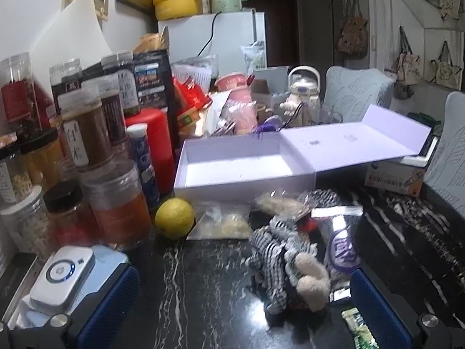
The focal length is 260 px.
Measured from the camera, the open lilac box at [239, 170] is 53 centimetres away.
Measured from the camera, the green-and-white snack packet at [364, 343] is 19 centimetres away.
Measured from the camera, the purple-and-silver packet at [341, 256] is 26 centimetres away.
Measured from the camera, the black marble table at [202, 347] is 21 centimetres away.
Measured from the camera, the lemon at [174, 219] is 33 centimetres away.
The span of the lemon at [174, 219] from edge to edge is 5 centimetres.
